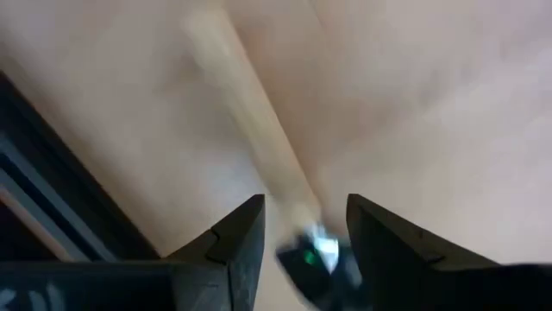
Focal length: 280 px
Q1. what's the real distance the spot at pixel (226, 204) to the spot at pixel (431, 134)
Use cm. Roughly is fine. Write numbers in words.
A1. Eleven centimetres.

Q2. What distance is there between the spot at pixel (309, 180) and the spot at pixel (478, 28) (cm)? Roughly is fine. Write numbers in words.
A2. Ten centimetres.

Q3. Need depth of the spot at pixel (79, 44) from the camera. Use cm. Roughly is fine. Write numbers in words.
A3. Thirteen centimetres.

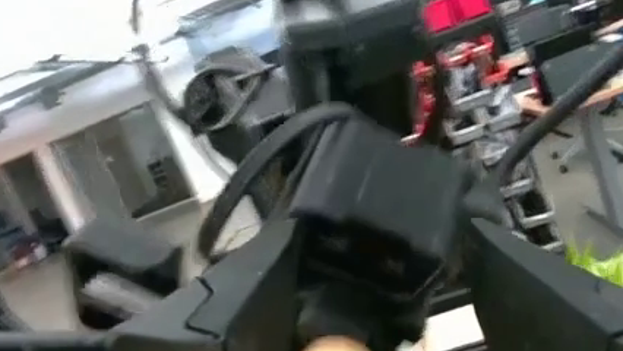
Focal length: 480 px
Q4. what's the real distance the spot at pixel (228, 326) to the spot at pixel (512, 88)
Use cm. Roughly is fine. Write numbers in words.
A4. Two hundred thirty-seven centimetres.

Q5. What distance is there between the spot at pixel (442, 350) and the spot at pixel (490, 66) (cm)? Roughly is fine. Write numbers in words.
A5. One hundred seventy centimetres.

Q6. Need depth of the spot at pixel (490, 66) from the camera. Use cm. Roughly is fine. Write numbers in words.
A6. Two hundred centimetres.

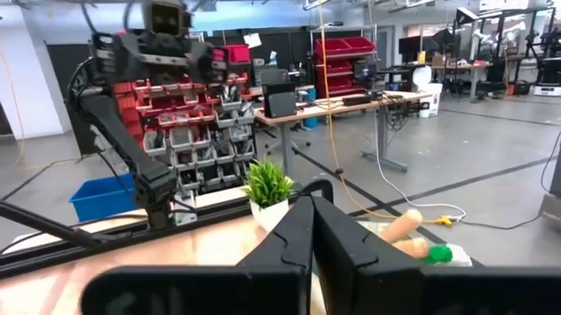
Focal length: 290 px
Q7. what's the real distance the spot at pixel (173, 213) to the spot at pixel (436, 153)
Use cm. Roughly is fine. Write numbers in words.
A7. Three hundred forty-five centimetres.

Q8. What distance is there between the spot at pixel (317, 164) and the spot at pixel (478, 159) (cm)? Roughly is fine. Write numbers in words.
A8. One hundred seventy-seven centimetres.

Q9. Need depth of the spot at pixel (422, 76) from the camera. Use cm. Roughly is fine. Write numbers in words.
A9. Four hundred eighty-two centimetres.

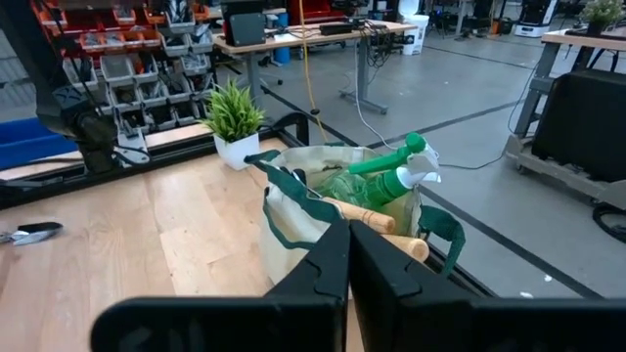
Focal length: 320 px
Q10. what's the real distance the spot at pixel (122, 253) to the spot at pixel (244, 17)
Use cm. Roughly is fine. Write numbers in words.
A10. Two hundred one centimetres.

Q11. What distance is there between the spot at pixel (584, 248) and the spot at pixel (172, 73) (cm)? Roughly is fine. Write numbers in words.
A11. Two hundred sixty-one centimetres.

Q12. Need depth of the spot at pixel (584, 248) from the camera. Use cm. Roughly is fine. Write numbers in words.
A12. One hundred fifty-seven centimetres.

